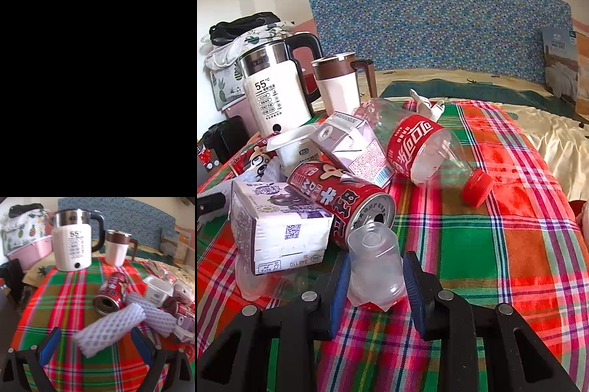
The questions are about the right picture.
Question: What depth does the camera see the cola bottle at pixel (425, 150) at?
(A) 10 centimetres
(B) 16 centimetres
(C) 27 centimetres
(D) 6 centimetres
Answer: (B) 16 centimetres

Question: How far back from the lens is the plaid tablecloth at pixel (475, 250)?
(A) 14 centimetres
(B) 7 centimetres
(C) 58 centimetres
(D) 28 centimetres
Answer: (A) 14 centimetres

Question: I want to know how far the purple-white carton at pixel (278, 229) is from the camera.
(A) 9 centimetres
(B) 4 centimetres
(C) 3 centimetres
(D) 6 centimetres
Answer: (A) 9 centimetres

